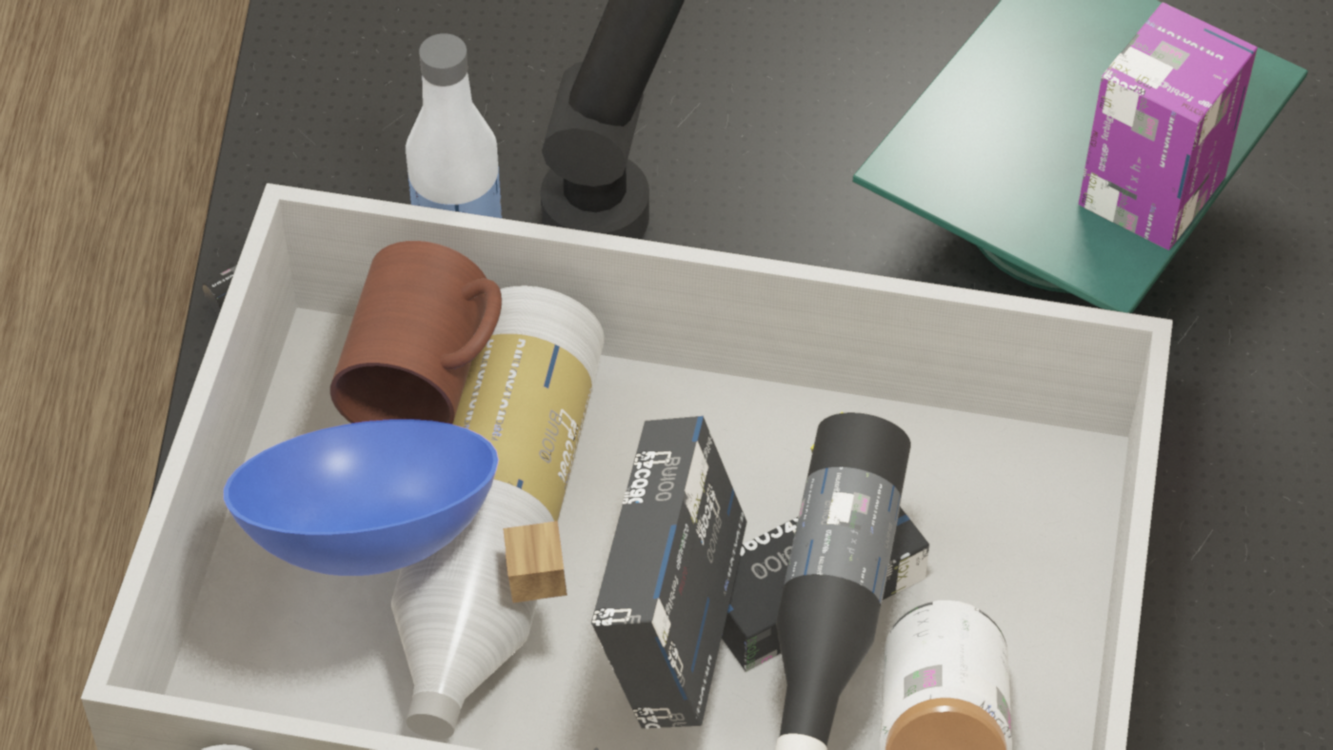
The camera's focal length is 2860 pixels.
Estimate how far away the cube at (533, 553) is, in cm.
173.1
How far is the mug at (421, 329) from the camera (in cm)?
188.5
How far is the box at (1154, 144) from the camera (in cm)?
192.4
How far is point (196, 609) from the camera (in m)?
1.836
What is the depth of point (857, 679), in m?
1.807
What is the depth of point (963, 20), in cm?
215.2
